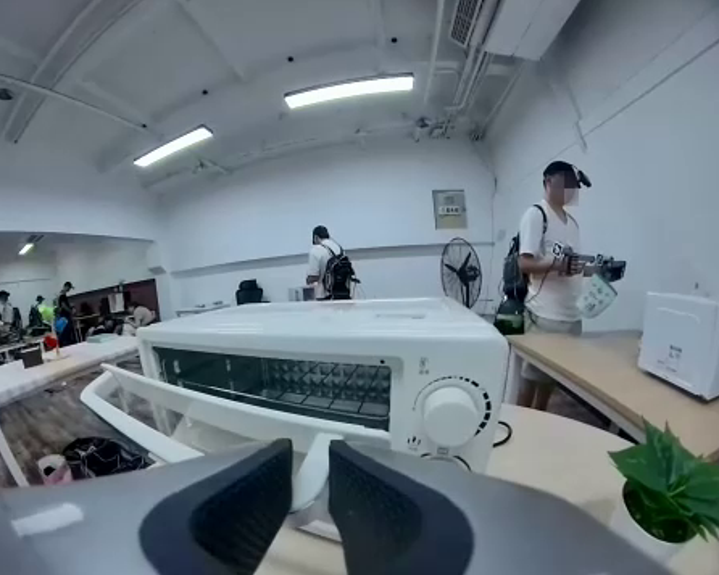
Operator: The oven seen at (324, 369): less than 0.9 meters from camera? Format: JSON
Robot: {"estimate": true}
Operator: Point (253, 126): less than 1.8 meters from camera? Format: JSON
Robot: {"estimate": false}
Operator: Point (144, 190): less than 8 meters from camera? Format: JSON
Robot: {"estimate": true}
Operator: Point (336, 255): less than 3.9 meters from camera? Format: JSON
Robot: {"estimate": true}
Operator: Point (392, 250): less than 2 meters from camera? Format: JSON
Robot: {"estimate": false}
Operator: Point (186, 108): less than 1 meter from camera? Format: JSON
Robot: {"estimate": false}
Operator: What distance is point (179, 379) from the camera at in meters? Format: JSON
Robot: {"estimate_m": 0.30}
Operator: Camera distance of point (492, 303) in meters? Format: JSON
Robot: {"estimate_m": 3.59}
